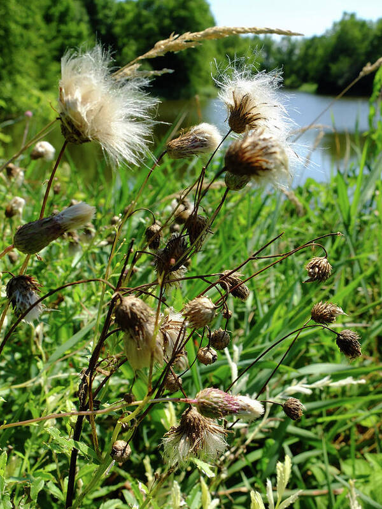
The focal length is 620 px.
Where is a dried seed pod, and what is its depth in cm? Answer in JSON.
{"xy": [325, 312], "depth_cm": 20.0}
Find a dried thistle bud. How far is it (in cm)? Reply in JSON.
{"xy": [51, 228], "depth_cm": 18.3}
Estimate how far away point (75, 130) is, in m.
0.19
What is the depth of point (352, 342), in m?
0.21
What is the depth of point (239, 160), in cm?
17.0
